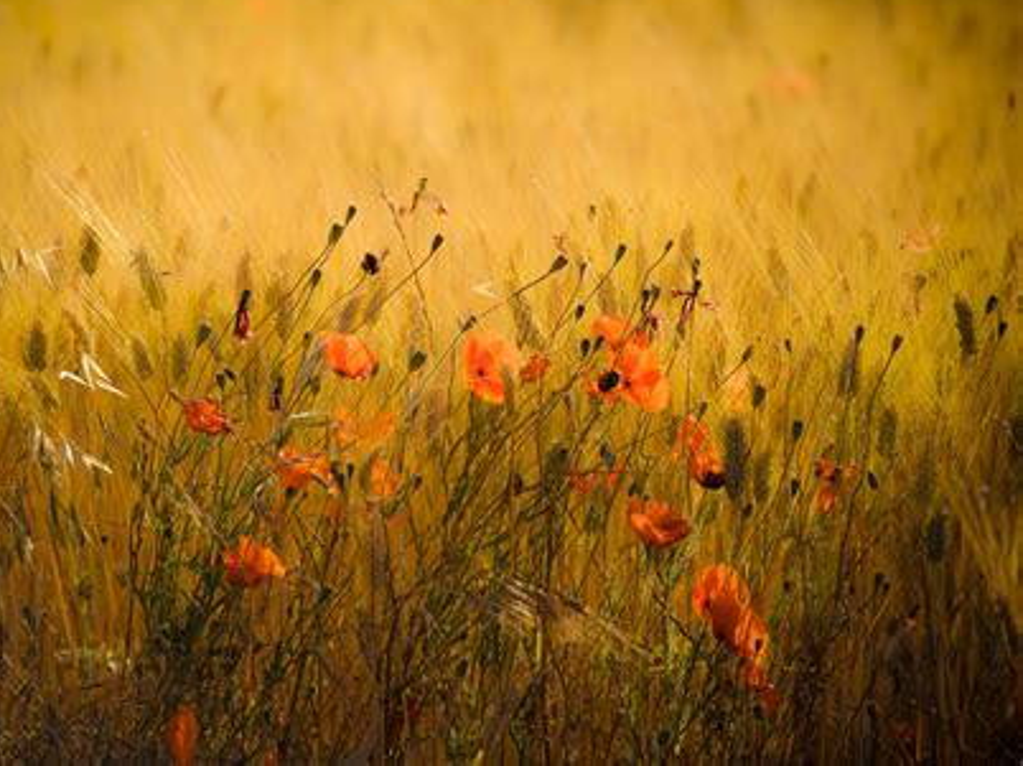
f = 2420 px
- Quick one: depth of the orange flower at pixel [731, 612]? Use a full sentence.
- The orange flower at pixel [731, 612] has a depth from the camera of 1.73m.
- Can you estimate how long the orange flower at pixel [731, 612] is? Use a full sentence.
- The physical length of the orange flower at pixel [731, 612] comes to roughly 0.07m.
